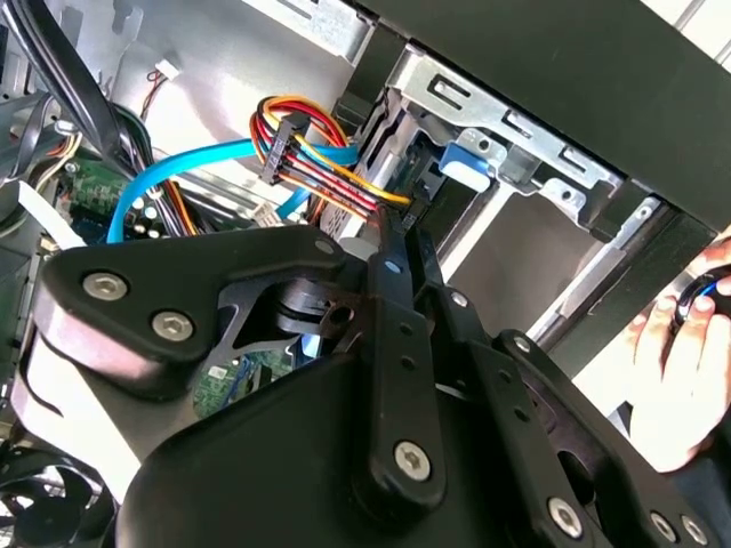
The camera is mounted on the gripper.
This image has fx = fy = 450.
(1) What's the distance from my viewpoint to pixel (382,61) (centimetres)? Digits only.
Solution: 12.0
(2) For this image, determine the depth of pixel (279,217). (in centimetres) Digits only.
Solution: 27.0
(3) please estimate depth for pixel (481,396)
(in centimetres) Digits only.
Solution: 8.9
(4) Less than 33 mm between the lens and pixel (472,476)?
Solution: nope
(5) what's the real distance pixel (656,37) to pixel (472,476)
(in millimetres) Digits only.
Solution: 119
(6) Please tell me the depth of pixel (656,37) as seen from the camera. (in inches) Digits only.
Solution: 4.6
